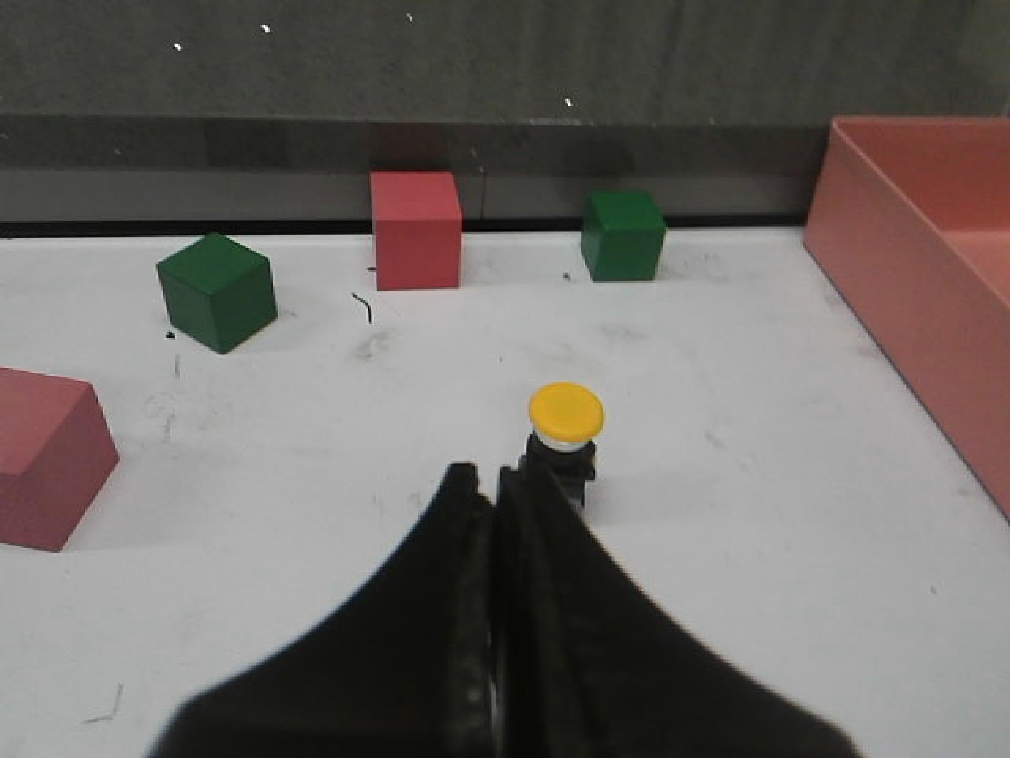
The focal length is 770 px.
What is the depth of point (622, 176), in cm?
59.8
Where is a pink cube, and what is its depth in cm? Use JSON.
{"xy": [57, 450], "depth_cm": 36.2}
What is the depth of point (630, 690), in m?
0.063
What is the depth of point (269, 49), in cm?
60.2
